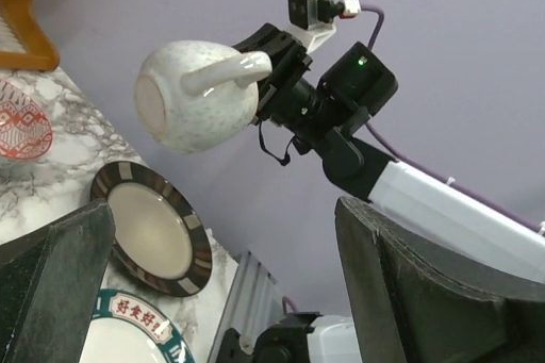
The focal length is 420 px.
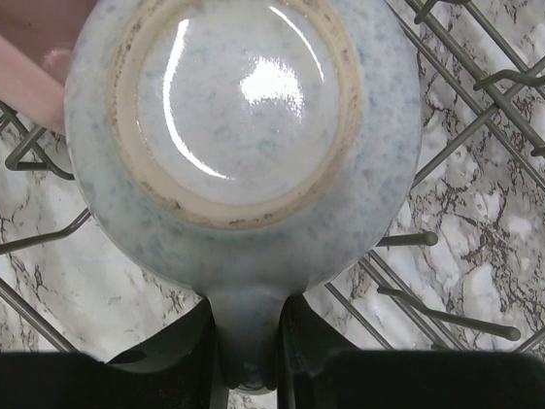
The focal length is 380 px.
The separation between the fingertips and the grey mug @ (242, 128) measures 7.2 cm.
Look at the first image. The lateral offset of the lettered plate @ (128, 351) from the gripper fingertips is 11.4 cm to the left.
